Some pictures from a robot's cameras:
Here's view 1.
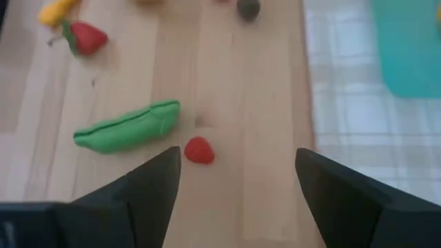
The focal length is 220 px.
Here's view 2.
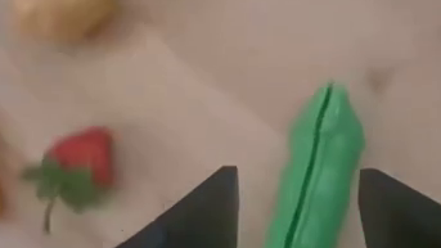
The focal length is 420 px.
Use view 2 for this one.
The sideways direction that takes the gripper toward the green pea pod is right.
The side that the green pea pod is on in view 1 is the left.
